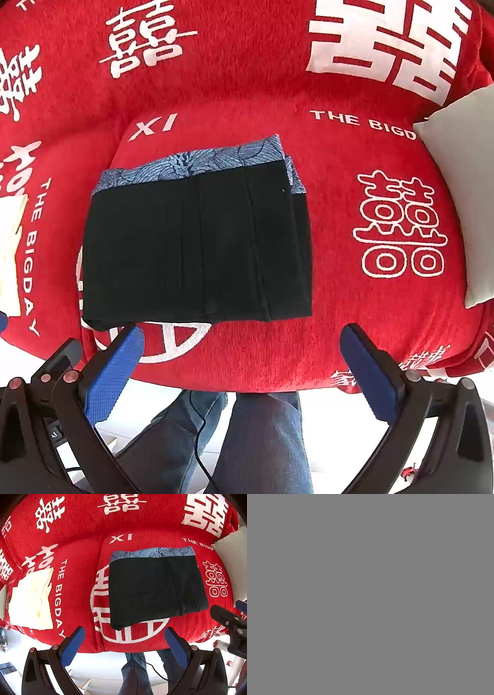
Compute the norm of the vector from the point at (109,582) to the black pants at (156,590). [mm] Around 117 millimeters
Determine the distance from the red sofa at (80,559) to the point at (133,624). [mm] Around 340 millimeters
How far is it from the point at (129,537) over to the point at (132,561) in mm? Around 216 millimeters
Q: distance between the point at (121,645) and the point at (80,528) in mm? Around 518 millimeters
Has the red sofa at (80,559) got more than 200 millimeters of space between it and the camera? Yes
Find the distance between the black pants at (156,590) and the camera. [mm] Around 218 millimeters
Where along the depth axis is the point at (109,582), counting from the camera in mm? Around 240 millimeters
